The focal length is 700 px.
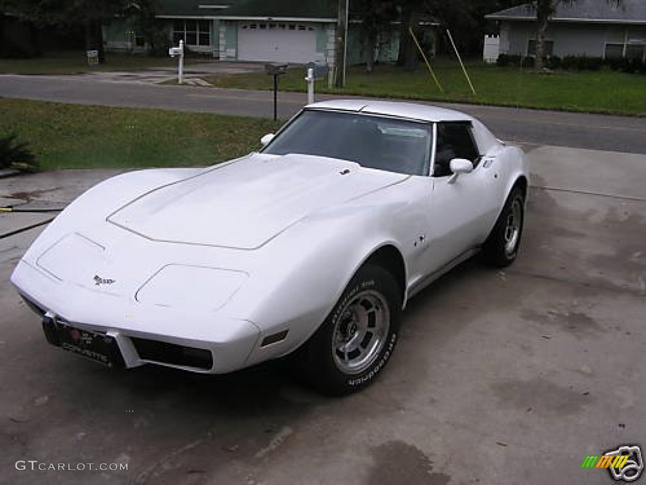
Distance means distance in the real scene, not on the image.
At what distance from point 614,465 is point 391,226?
1609 mm

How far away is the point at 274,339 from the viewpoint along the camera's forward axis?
308cm

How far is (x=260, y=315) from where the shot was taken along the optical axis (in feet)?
9.82

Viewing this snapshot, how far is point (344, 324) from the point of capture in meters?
3.64

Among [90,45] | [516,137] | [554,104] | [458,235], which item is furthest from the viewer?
[90,45]

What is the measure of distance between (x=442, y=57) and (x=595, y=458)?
1813 inches

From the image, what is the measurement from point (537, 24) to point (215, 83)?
15074 mm

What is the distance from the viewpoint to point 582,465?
314 cm

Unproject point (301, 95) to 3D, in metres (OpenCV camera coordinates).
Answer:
(-0.64, -4.31, 20.42)

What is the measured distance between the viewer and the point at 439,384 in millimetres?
3844

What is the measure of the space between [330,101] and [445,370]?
236cm

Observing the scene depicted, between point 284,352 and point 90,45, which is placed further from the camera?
point 90,45

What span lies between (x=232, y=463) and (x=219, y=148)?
8.39 metres

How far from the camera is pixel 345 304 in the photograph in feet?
11.4

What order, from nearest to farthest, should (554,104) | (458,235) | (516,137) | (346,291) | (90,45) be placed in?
1. (346,291)
2. (458,235)
3. (516,137)
4. (554,104)
5. (90,45)

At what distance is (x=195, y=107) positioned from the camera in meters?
16.5

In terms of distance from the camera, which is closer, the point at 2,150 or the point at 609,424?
the point at 609,424

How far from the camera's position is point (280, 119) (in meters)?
14.4

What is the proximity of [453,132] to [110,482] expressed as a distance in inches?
134

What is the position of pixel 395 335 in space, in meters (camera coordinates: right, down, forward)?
(0.41, 0.52, 3.93)

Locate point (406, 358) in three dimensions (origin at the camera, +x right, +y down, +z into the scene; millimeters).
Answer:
(498, 690, 4156)

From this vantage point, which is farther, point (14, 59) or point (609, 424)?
point (14, 59)

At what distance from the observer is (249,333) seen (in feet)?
9.70
